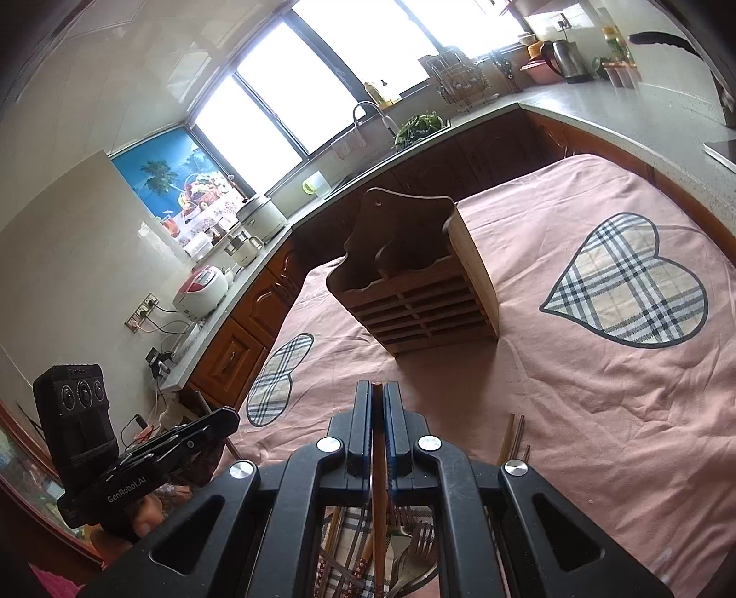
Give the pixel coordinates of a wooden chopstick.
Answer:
(378, 488)

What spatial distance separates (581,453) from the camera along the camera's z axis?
0.490 feet

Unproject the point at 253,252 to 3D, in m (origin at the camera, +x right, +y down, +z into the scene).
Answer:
(-0.739, -0.384, 1.594)

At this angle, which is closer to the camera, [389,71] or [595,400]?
[595,400]

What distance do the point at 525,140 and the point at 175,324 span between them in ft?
6.72

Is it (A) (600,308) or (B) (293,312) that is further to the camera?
(B) (293,312)

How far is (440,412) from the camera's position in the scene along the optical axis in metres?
0.26

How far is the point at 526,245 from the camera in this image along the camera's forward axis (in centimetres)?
34.5

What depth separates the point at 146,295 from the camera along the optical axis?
1.24 meters

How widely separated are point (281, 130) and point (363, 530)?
95.17 inches

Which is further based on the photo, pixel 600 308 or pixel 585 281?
pixel 585 281

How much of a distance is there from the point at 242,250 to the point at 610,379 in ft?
5.79

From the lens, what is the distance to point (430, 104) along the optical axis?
134.2 centimetres

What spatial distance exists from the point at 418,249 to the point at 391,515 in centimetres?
26.1

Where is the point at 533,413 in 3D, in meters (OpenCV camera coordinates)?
(0.135, 0.083, 0.202)

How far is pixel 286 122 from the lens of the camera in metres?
1.78

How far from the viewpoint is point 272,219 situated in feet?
5.57

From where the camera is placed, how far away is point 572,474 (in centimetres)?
14.4
